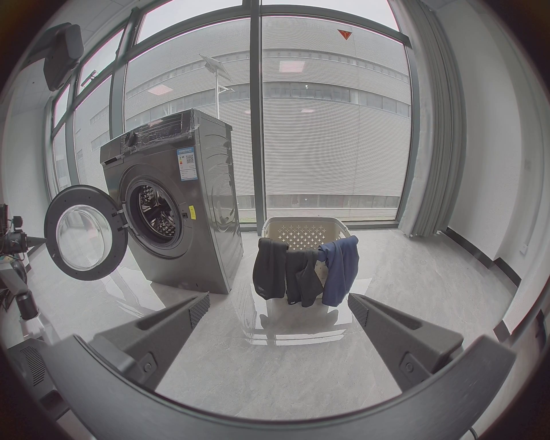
What's the distance from my viewpoint to point (383, 147)?
Answer:
About 108.6 cm.
Is point (207, 329) nearer to the camera than point (319, 159), or the other way round?
Answer:
It looks like point (207, 329) is nearer.
Can you tell if point (323, 198) is closer to the camera than point (192, 256)? Reply YES or NO.
Answer:
NO.
Compute the depth of point (286, 86) in camera coordinates.
Answer:
The depth is 91.2 cm.
